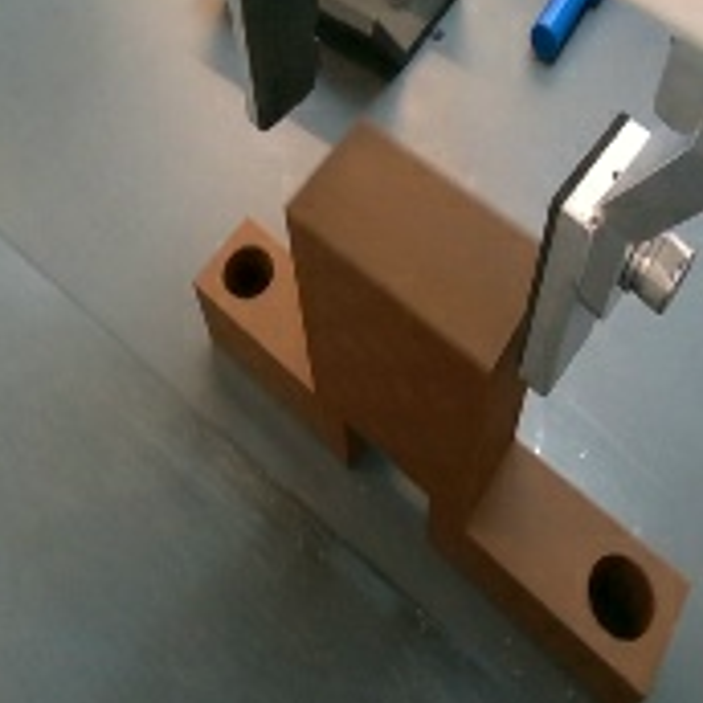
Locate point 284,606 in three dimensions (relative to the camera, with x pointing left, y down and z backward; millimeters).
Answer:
(19, 55, -185)

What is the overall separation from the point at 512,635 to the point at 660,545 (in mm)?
58

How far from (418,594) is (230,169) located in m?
0.172

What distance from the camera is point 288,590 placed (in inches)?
7.54

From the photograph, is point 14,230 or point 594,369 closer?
point 594,369

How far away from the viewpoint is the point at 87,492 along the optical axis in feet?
0.607

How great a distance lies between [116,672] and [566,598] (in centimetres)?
12.1

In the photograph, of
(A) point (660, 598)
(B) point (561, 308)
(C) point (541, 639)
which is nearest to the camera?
(B) point (561, 308)

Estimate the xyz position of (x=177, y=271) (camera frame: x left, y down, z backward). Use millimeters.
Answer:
(75, -26, -279)

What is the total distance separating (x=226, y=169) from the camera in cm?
30.2

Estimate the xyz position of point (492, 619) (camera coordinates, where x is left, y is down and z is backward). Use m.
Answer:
(-0.047, 0.067, -0.212)

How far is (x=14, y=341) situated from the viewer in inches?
8.84

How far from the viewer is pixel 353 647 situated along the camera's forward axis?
186mm

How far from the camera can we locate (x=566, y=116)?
0.304 metres

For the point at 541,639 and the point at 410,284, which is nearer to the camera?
the point at 410,284

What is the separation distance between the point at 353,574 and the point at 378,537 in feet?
0.059

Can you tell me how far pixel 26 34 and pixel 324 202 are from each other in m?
0.282

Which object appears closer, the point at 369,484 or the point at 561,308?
the point at 561,308

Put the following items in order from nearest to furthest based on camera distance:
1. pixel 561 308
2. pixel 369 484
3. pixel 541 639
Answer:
pixel 561 308
pixel 541 639
pixel 369 484

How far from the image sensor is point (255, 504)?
0.215 metres

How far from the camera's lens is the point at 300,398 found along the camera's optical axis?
0.230m

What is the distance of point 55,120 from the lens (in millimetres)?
322

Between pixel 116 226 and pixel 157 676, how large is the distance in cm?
18.3
